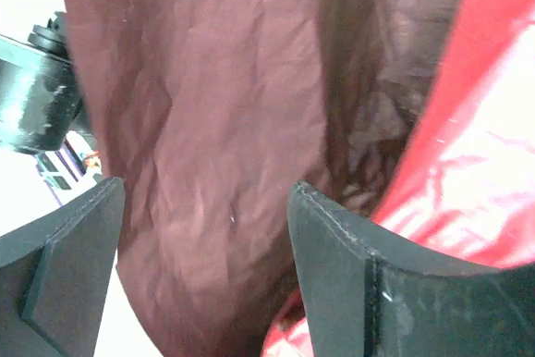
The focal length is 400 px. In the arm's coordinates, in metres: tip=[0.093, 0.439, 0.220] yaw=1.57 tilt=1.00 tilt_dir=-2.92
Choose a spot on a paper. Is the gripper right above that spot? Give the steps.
Paper: pixel (212, 98)
Where the gripper would land: (273, 181)
Error right in the picture ≈ -0.040 m
Error up in the picture ≈ 0.060 m
Picture right, in the arm's axes = (cos(yaw), sin(yaw)) = (cos(1.57), sin(1.57)) = (0.001, 1.000)
Picture up, in the arm's axes = (-sin(yaw), cos(yaw)) = (-1.000, 0.001)
Move = error right · picture right + error up · picture up = -0.040 · (0.001, 1.000) + 0.060 · (-1.000, 0.001) = (-0.060, -0.040) m
Goal = tip + move = (0.093, 0.439) + (-0.060, -0.040) = (0.033, 0.399) m
Length of the move = √((-0.060)² + (-0.040)²) = 0.072 m
Lined up (within 0.02 m)? 0.072 ≥ 0.02, so no
